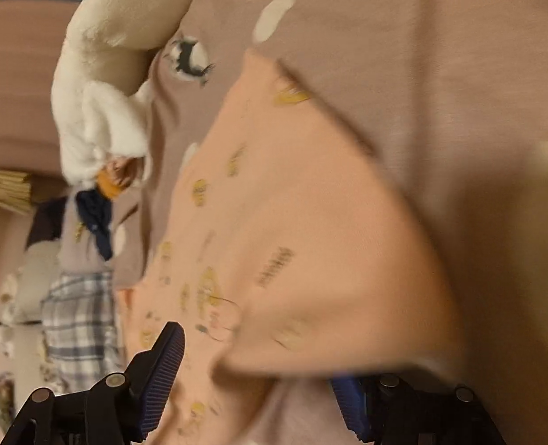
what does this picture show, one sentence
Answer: A wrist-camera view of a black gripper at a peach printed cloth on a mauve-brown blanket, with other soft items off to the left.
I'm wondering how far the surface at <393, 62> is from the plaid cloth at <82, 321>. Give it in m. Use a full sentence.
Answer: The estimated distance from the surface at <393, 62> to the plaid cloth at <82, 321> is 0.919 metres.
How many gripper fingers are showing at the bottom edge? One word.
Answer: Two
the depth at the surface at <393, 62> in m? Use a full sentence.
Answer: The estimated depth of the surface at <393, 62> from the camera is 0.103 metres.
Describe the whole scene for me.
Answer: A peach cloth with small printed designs is held up or bunched over a mauve-brown blanket, with two black gripper fingers at the bottom edge. A white plush-looking item is at the upper left, and a plaid cloth and other fabrics are along the left side. The view looks tilted and the nearest part of the cloth is blurry.
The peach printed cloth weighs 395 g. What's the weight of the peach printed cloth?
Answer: 395 g
